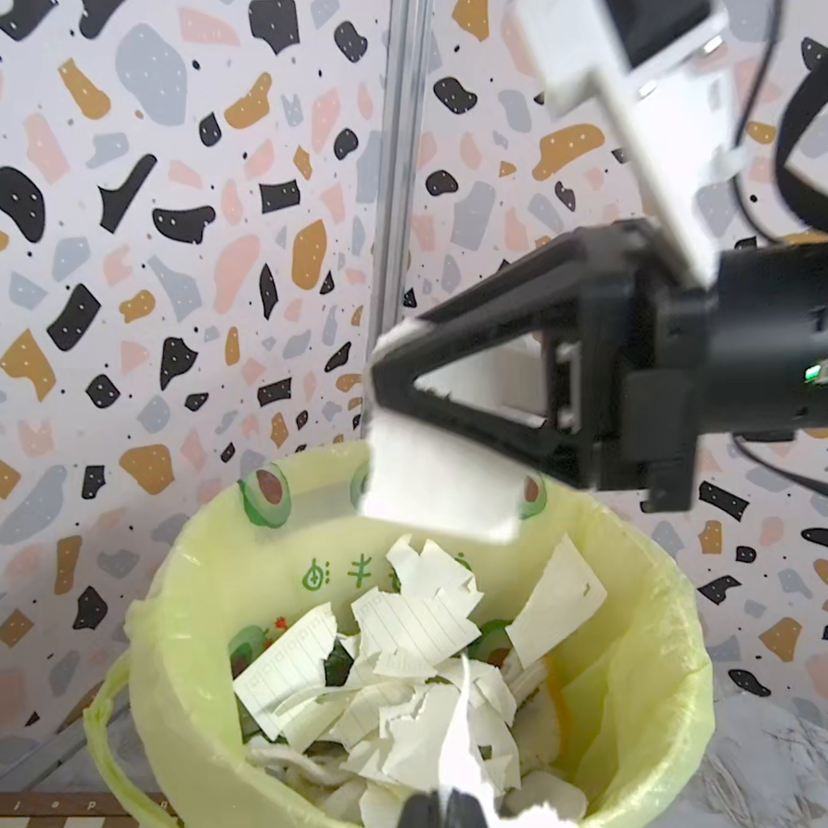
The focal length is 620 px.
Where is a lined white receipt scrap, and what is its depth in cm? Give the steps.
Pixel: (566, 598)
Edges: (508, 635), (589, 566)
Size in the image = sqrt((589 - 508)^2 + (635 - 566)^2) = 106 px
Real size: about 6.7 cm
Depth = focal length * real size / size in the image = 620 * 6.7 / 106 = 39.2 cm
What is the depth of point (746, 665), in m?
0.723
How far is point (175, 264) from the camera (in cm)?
51.2
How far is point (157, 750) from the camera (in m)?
0.245
